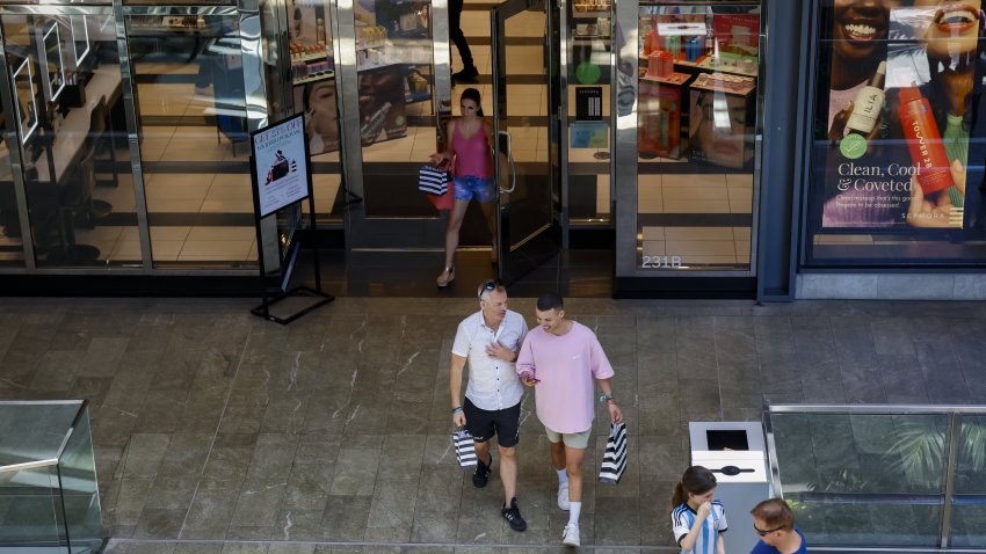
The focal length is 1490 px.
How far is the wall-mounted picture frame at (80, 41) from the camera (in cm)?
1075.8
